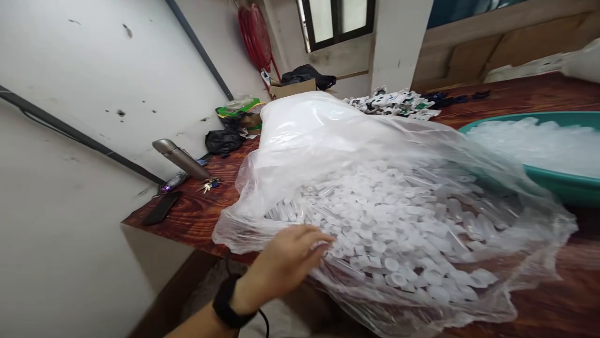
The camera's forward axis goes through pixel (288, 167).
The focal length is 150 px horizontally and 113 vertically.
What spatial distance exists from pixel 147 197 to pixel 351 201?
2.717ft

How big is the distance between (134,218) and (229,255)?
0.501 m

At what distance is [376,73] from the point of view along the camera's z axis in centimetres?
139.8

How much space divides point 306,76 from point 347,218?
0.895 m

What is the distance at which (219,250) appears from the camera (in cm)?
35.9

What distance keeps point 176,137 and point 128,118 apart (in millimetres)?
176

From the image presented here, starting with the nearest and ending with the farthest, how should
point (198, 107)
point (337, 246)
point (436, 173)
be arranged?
point (337, 246) → point (436, 173) → point (198, 107)

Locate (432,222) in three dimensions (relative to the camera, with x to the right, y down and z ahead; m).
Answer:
(0.263, 0.133, 0.270)

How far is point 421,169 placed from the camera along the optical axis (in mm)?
370

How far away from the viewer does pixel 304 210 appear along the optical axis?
0.362 m

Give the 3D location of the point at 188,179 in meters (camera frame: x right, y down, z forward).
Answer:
(-0.471, 0.070, 0.695)

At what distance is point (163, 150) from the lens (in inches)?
21.26

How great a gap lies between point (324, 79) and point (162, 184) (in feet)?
3.616

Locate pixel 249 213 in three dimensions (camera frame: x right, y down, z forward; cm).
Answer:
(-8.7, 13.1, 32.4)

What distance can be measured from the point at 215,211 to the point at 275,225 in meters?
0.265

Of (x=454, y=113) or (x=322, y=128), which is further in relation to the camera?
(x=454, y=113)

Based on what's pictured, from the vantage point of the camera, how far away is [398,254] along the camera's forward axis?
0.252m

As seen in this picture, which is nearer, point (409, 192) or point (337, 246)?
point (337, 246)

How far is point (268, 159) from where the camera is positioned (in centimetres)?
42.9

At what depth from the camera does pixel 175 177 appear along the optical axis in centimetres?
66.9

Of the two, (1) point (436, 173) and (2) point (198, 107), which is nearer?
(1) point (436, 173)

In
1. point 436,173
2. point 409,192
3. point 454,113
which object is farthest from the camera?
point 454,113

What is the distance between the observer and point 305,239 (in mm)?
220
